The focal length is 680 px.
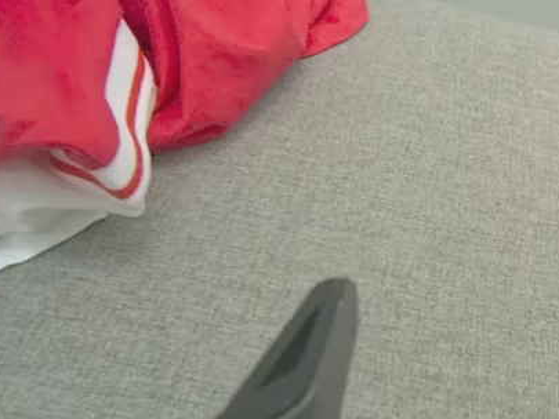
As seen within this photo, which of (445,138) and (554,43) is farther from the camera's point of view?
(554,43)

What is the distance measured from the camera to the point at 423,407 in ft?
0.560

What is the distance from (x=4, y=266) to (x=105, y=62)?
63 mm

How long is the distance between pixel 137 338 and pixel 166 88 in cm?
9.0

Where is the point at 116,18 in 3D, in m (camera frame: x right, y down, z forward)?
(-0.048, -0.058, 0.231)

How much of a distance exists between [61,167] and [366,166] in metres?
0.098

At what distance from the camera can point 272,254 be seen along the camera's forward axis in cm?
21.1

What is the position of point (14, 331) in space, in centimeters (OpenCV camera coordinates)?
(-6.6, 3.2, 19.2)

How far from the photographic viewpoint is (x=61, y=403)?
0.176 meters

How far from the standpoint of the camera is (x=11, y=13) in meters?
0.222

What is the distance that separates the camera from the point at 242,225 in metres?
0.221

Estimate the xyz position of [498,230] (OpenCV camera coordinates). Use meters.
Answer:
(0.073, 0.007, 0.221)

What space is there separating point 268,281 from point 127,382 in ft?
0.154

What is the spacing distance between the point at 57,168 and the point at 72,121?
1.9 centimetres

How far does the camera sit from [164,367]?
0.183 metres

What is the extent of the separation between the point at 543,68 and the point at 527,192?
0.373 feet

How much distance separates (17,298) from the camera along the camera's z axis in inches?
7.88

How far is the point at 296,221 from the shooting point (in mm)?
222

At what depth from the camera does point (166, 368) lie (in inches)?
7.17
